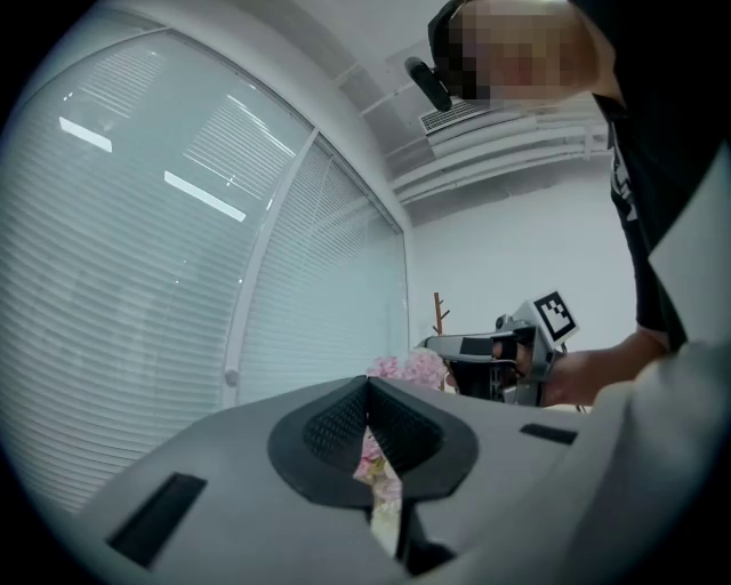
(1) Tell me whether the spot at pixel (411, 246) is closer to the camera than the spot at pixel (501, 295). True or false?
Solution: false
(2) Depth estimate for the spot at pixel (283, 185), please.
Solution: approx. 55.3 centimeters
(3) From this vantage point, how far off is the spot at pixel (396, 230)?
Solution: approx. 148.3 centimeters
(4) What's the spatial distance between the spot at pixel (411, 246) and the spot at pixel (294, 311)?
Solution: approx. 144.2 centimeters
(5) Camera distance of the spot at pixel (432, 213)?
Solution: approx. 179.6 centimeters
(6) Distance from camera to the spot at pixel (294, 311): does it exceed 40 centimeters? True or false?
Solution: true
